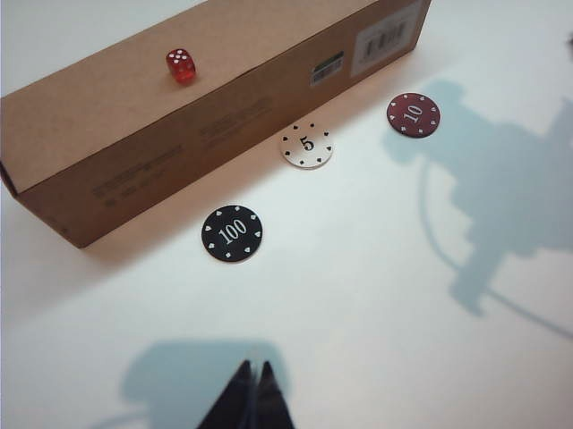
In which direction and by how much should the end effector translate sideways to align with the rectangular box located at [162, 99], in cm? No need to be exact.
left by 6
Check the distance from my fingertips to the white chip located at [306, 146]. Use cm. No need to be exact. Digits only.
21
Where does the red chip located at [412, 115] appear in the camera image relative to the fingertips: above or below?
above
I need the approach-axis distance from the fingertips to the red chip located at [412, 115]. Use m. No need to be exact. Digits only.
0.23
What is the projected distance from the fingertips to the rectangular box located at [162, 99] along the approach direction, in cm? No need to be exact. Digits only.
16
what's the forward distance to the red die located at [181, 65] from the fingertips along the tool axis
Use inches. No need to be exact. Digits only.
6
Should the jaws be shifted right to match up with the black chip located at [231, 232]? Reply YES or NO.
NO
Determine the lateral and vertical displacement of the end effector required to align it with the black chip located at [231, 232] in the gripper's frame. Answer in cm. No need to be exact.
left by 3 / down by 6
